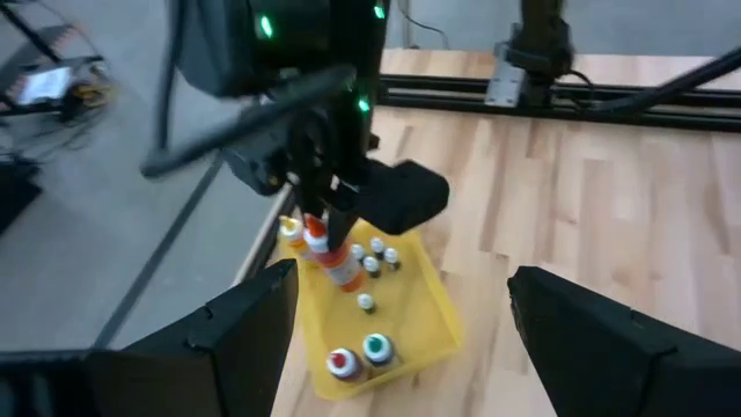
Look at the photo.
left shift needed to align gripper with the red cap located at (317, 229)? Write 1 for yes and 0 for no.
Answer:
1
Give me the fingertip distance to the orange bottle located at (338, 262). Use millimetres. No need to be exact.
Answer:
The fingertips are 251 mm from the orange bottle located at (338, 262).
How far must the jaws travel forward to reach the level of the red cap located at (317, 229), in millimetres? No need to be exact.
Answer:
About 206 mm.
